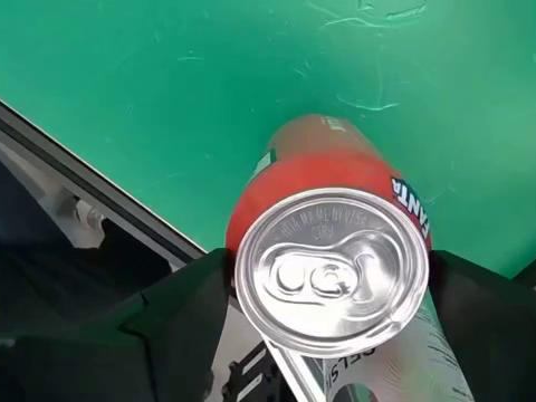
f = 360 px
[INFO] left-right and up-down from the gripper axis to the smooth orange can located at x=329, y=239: Left: 0.2cm / up: 1.3cm
